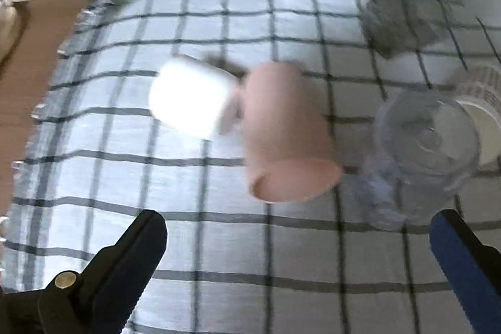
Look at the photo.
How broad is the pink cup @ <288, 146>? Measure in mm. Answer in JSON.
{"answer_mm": 64}
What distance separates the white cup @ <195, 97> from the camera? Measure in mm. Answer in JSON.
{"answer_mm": 257}
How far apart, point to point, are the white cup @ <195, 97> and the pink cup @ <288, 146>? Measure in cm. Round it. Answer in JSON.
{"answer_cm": 9}
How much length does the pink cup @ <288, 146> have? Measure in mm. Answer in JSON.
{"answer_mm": 118}
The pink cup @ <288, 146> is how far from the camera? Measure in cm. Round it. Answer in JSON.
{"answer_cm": 22}
